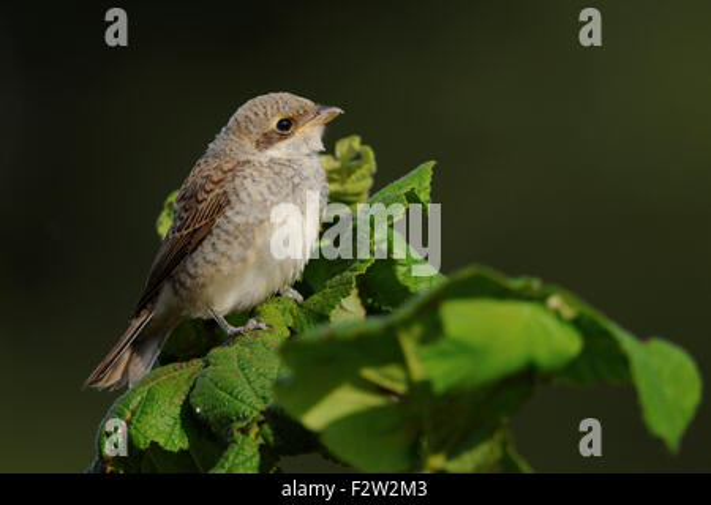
I need to know: is the spot at (490,349) nearer the camera than the bird @ (229,231) is? Write 1 for yes and 0 for no. 1
How far is it from the bird @ (229,231) over to the spot at (256,130)? Measure in inches. about 2.0 inches
the depth at the spot at (256,130)? Measure in inches. about 26.2 inches
Check which of the spot at (169,377) and the spot at (474,351) is farther from the camera. the spot at (169,377)
Can you estimate how far the spot at (490,349) is from the spot at (169,377)? Measure in inches. about 5.8 inches
